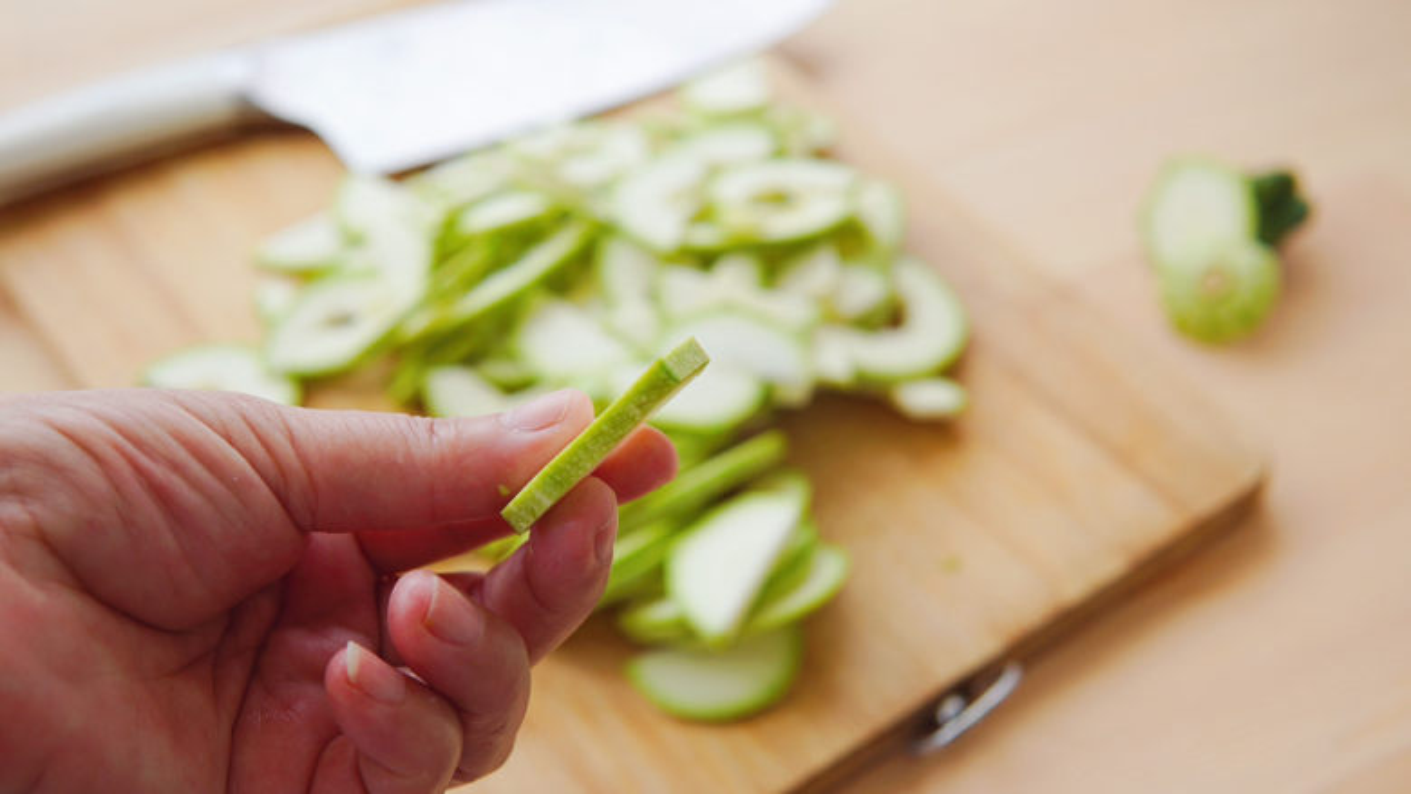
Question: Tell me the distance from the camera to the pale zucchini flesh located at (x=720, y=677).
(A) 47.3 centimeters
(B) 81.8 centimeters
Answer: A

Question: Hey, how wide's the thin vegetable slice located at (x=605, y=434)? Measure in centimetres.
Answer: 0.6 centimeters

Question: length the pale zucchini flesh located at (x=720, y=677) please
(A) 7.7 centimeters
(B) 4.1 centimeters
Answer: B

